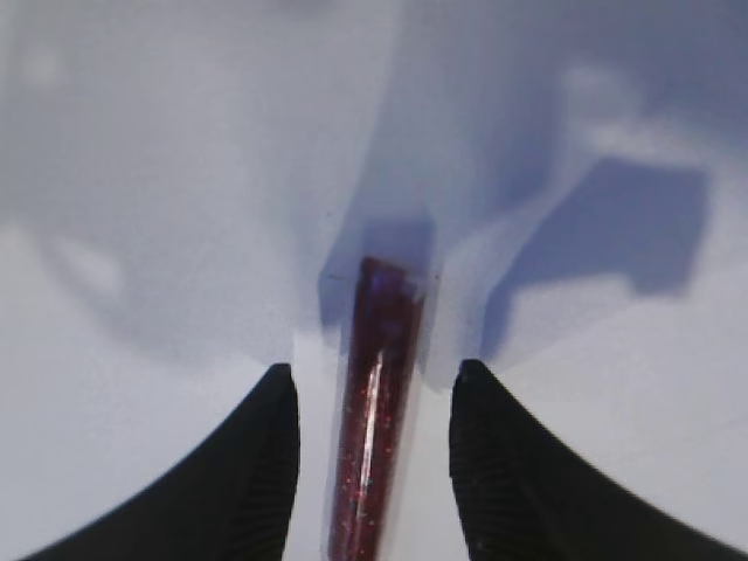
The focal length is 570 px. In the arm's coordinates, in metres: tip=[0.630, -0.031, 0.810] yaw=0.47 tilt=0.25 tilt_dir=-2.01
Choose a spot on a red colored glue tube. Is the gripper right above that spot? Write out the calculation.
Red colored glue tube: at (388, 295)
Going straight down, the gripper lands at: (370, 378)
Gap right in the image ≈ 0.003 m
Gap up in the image ≈ 0.020 m
Image right, in the arm's axes = (cos(yaw), sin(yaw)) = (cos(0.47), sin(0.47)) = (0.892, 0.453)
Image up, in the arm's axes = (-sin(yaw), cos(yaw)) = (-0.453, 0.892)
Move = gap right × image right + gap up × image up = 0.003 × (0.892, 0.453) + 0.020 × (-0.453, 0.892) = (-0.006, 0.019) m
New position = tip + move = (0.630, -0.031) + (-0.006, 0.019) = (0.624, -0.012) m
Distance to move = √((-0.006)² + 0.019²) = 0.01992 m
Lined up (within 0.02 m)? 0.01992 < 0.02, so yes
